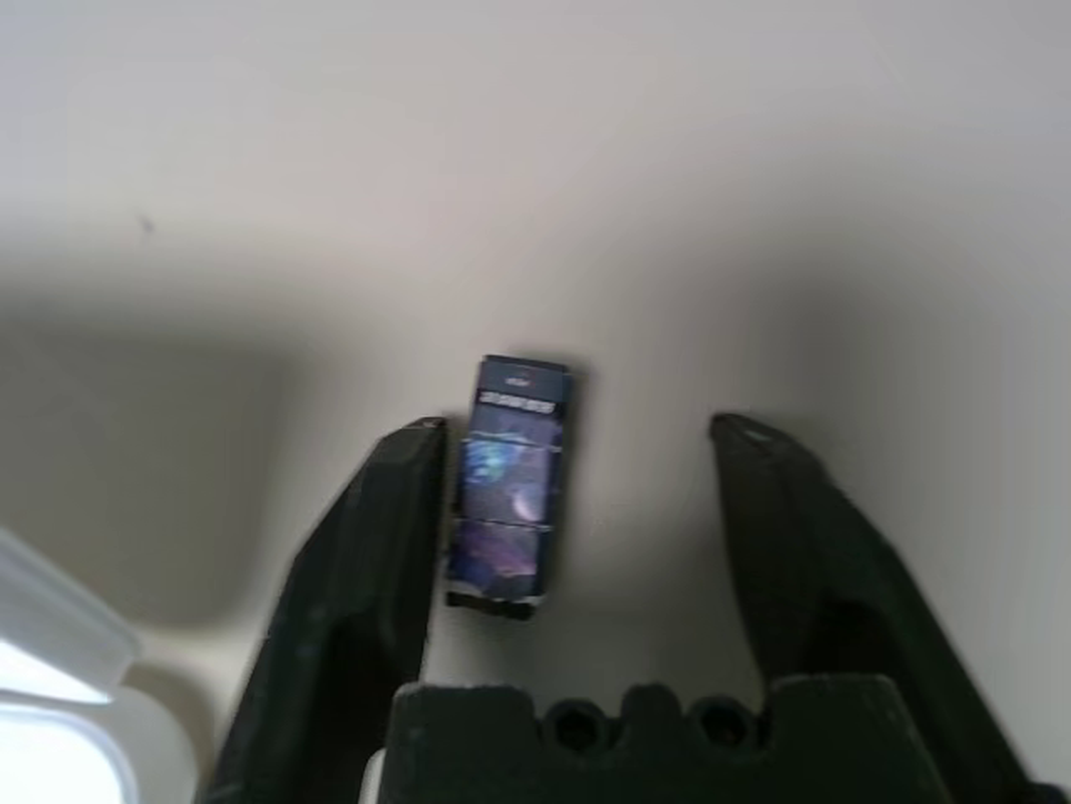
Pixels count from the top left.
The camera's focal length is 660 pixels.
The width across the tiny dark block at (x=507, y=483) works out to 1.8 cm.
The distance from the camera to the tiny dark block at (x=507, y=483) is 11.2 cm.
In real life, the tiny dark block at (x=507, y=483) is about 4.2 cm long.
